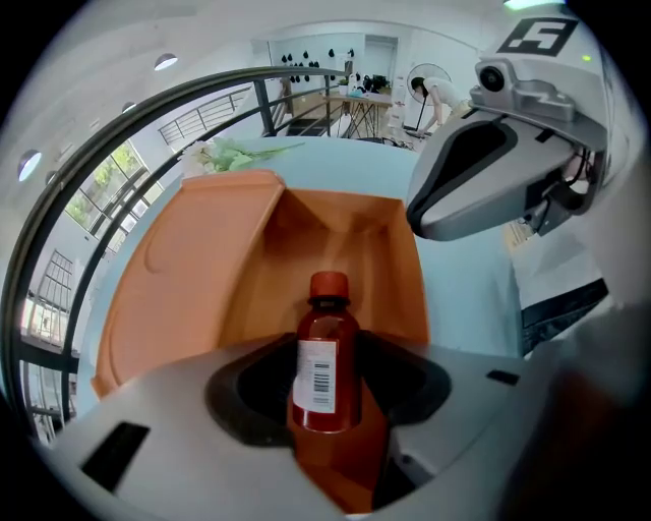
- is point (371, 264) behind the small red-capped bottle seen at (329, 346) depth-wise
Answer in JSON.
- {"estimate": true}
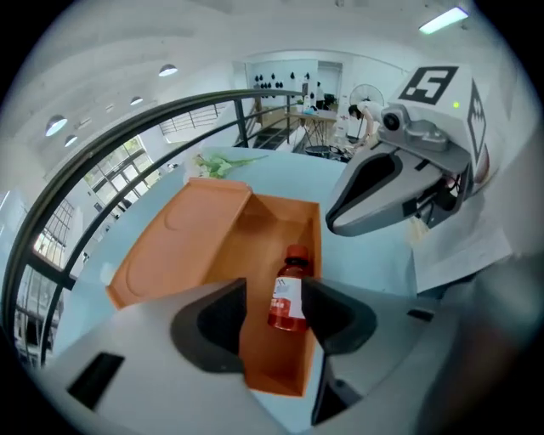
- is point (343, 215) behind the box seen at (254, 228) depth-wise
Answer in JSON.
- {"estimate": false}
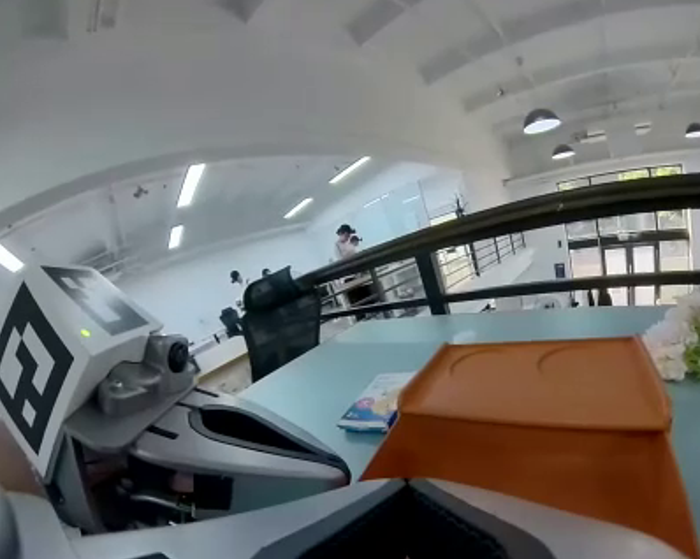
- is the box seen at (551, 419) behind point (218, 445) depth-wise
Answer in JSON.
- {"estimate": true}
